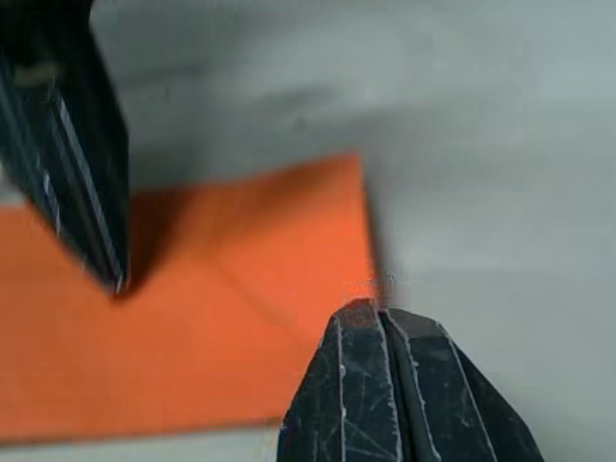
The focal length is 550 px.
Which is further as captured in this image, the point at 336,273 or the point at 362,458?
the point at 336,273

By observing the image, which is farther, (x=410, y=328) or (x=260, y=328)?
(x=260, y=328)

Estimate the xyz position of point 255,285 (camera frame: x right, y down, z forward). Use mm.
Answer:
(-12, 13, 134)

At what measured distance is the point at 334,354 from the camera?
2.89 inches

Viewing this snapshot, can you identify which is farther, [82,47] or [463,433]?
[82,47]

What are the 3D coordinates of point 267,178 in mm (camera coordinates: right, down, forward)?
(-12, -15, 161)

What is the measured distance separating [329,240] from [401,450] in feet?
0.276

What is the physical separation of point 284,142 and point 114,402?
9.4 cm

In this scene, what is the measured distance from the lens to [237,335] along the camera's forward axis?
0.389ft

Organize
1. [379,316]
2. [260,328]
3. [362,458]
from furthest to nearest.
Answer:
[260,328]
[379,316]
[362,458]

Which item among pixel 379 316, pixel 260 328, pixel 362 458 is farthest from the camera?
pixel 260 328

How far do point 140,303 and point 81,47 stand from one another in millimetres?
68

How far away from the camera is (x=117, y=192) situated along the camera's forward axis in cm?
13.7

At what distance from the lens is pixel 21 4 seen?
136mm

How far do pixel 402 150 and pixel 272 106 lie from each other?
0.050 meters

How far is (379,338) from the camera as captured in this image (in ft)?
0.249

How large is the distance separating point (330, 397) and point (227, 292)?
69mm

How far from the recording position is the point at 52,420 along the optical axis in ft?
0.375

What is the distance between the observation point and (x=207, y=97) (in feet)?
0.644

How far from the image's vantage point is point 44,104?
13.6 cm

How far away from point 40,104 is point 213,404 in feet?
0.275

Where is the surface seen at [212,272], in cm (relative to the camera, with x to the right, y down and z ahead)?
(-2.4, 1.1, 14.2)

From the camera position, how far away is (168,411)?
107 mm
